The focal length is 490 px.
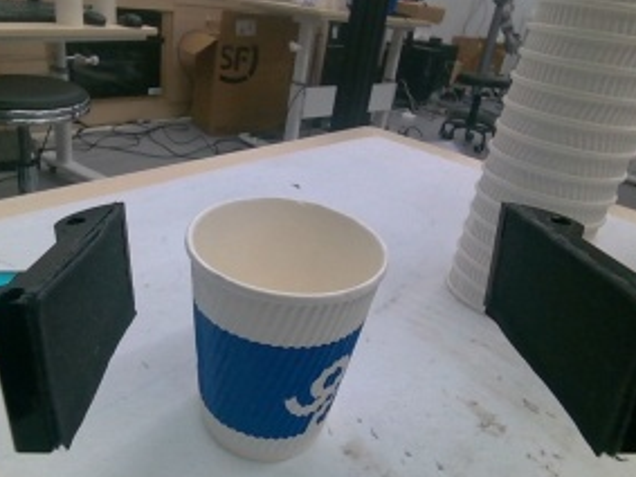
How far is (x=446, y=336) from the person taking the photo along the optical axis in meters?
0.311

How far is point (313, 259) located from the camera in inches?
8.99

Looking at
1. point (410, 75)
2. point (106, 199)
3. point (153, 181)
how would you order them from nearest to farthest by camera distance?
point (106, 199)
point (153, 181)
point (410, 75)

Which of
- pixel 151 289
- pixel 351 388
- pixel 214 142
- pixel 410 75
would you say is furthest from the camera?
pixel 410 75

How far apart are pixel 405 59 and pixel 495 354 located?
4.034m

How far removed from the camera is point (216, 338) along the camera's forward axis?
17.1cm

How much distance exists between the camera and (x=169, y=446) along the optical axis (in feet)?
0.670

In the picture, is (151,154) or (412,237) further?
(151,154)

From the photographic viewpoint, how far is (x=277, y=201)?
0.712 ft

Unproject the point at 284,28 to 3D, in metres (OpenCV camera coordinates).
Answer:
(-0.187, -1.134, 2.595)

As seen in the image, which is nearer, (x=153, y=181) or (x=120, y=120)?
(x=153, y=181)

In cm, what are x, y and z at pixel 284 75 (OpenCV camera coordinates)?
(-19.6, -92.0, 272.6)

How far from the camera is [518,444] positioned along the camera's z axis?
24.4 centimetres

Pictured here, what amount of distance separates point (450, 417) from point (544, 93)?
0.596ft

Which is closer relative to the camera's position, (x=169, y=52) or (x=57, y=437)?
(x=57, y=437)

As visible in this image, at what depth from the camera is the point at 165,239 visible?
355mm

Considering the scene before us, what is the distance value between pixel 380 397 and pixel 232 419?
0.092 m

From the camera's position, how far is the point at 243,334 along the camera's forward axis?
16.5 centimetres

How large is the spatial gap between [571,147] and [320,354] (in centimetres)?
19.7

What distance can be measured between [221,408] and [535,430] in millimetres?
161

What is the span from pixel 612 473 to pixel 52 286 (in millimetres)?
263

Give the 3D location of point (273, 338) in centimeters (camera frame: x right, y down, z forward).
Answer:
(-1.6, 3.4, 16.4)

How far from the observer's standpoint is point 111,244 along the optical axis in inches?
3.55
